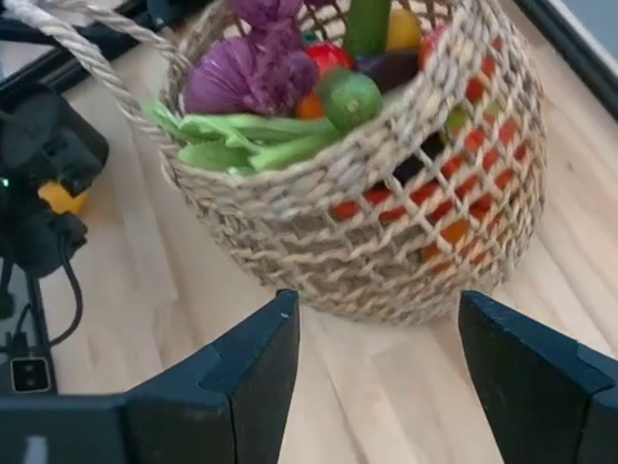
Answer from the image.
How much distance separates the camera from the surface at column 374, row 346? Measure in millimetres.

Roughly 433 millimetres

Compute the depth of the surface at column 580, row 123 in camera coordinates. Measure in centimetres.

Roughly 41.6 centimetres

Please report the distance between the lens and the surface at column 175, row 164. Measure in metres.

Roughly 0.297 metres

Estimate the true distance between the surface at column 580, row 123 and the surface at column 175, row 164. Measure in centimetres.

Roughly 40.3 centimetres

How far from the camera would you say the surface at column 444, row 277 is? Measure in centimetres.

Roughly 31.2 centimetres

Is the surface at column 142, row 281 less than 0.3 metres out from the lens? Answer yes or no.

No

